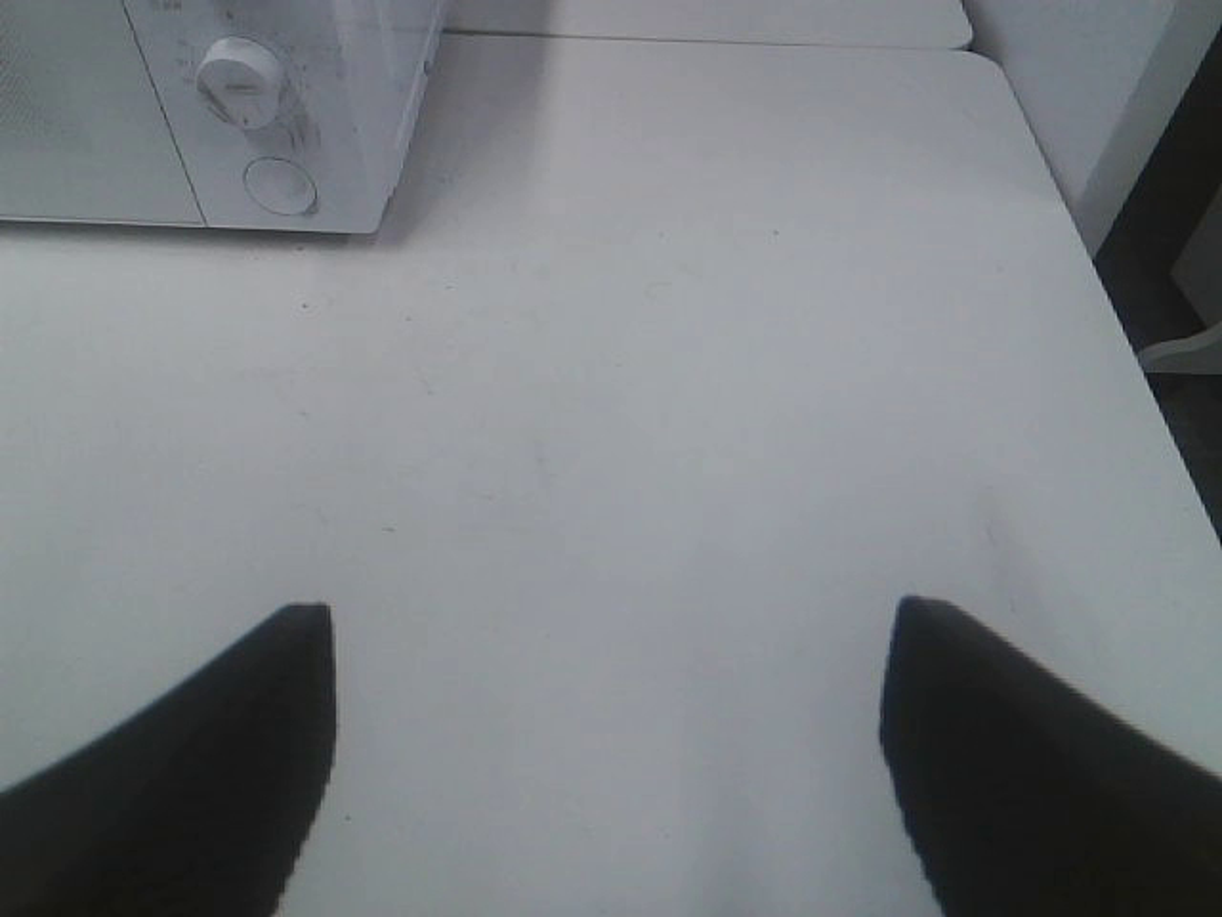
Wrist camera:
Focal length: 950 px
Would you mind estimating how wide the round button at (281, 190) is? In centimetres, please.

The span of the round button at (281, 190) from edge to edge is 3.5 centimetres.

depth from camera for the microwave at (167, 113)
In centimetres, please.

The microwave at (167, 113) has a depth from the camera of 46.2 centimetres.

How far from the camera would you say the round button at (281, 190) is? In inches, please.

Seen from the camera, the round button at (281, 190) lies at a depth of 19.5 inches.

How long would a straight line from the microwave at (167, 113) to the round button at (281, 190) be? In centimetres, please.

The vector from the microwave at (167, 113) to the round button at (281, 190) has a length of 6.1 centimetres.

